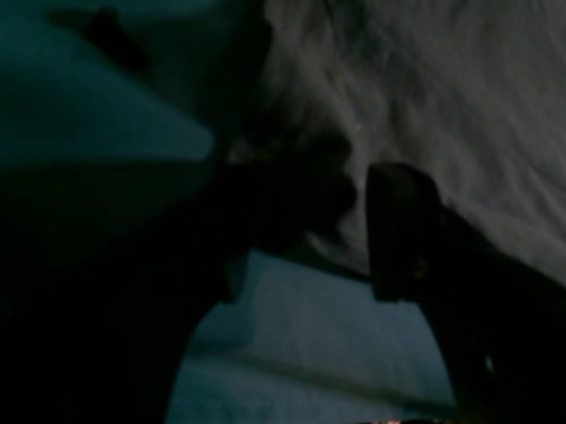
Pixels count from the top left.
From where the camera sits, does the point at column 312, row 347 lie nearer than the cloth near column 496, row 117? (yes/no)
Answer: yes
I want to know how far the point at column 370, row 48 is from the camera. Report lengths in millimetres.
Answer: 140 millimetres
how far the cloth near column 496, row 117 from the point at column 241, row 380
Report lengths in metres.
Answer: 0.19 metres
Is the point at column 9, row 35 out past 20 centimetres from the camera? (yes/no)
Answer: no
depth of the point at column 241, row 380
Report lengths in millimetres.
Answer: 116 millimetres
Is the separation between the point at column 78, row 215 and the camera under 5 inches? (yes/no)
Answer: yes
